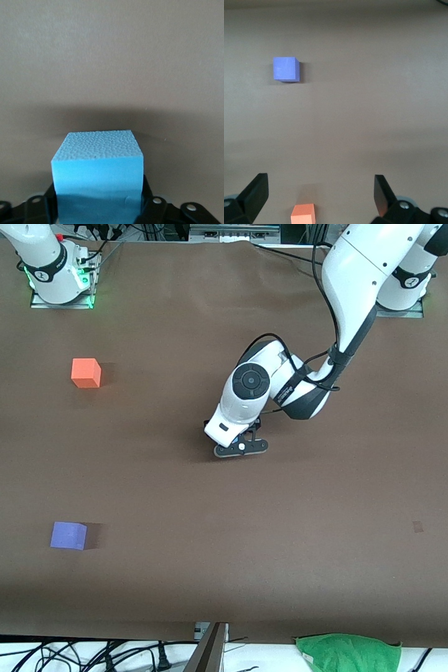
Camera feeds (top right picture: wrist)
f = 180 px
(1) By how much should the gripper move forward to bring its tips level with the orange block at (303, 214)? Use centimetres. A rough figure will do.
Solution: 33
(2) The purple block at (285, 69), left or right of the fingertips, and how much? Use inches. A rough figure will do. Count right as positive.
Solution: -5
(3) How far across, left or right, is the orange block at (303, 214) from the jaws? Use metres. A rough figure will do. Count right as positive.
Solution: -0.08
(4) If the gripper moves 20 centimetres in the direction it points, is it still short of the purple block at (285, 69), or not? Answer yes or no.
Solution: Yes.
